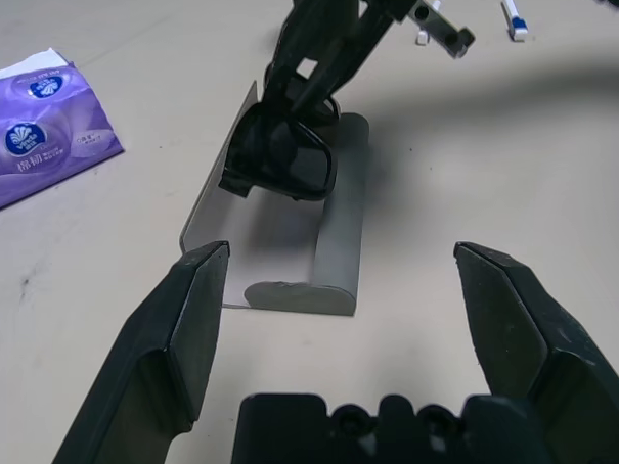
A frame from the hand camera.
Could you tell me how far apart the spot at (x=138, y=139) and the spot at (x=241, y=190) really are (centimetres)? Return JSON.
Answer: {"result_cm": 20.6}
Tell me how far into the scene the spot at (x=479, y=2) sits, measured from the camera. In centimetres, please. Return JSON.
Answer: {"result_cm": 46.8}
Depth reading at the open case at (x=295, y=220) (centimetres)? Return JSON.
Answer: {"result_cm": 25.1}
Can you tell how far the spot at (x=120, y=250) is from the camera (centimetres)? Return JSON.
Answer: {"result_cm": 25.9}
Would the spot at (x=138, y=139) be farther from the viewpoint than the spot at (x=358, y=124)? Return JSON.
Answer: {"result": true}
